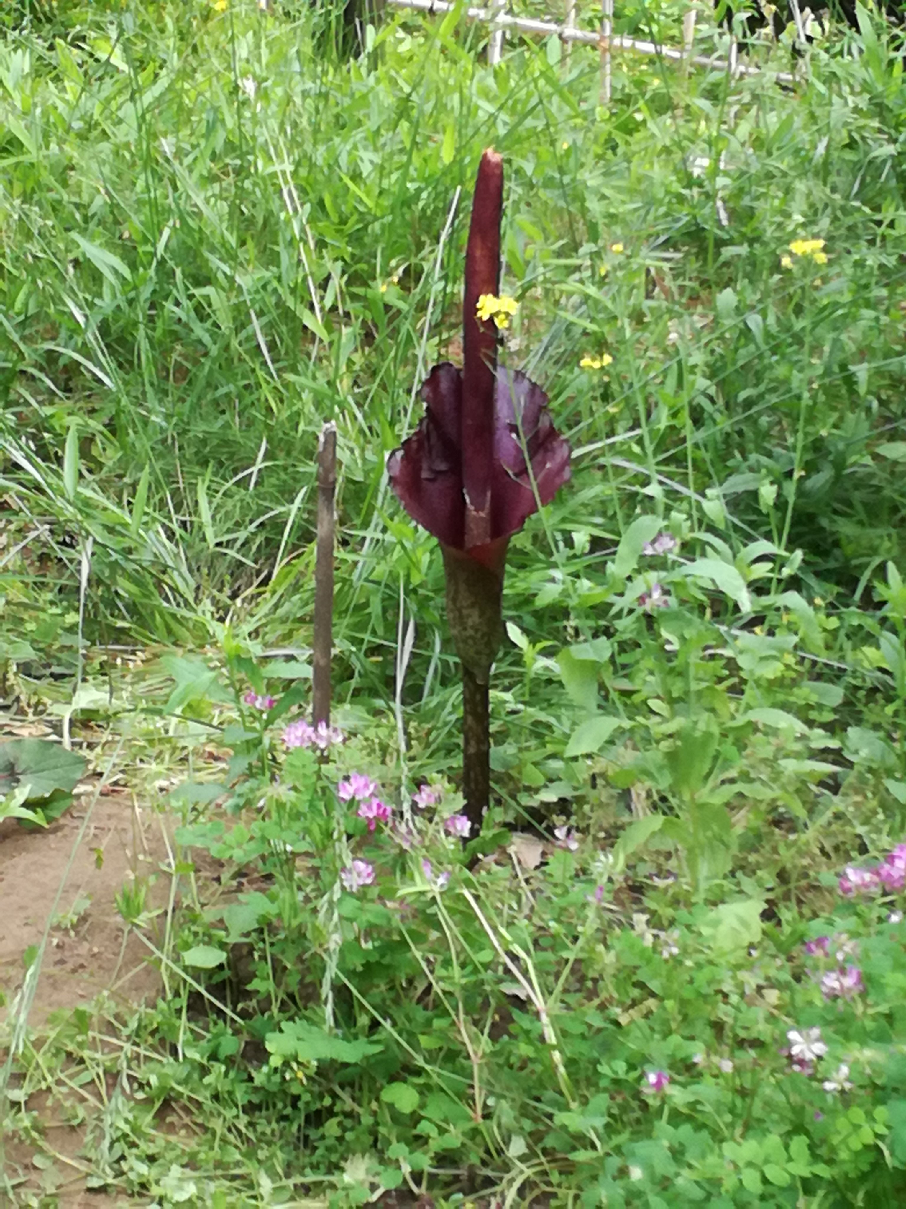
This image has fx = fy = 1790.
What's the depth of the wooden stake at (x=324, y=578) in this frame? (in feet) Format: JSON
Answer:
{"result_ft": 5.4}
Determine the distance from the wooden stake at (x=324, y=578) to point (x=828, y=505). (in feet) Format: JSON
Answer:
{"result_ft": 2.6}
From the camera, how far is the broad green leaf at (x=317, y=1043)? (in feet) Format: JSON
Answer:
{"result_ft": 5.0}
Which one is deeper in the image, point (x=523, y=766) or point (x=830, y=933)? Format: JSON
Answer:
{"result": "point (x=523, y=766)"}
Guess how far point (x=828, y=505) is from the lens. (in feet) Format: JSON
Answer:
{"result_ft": 7.2}
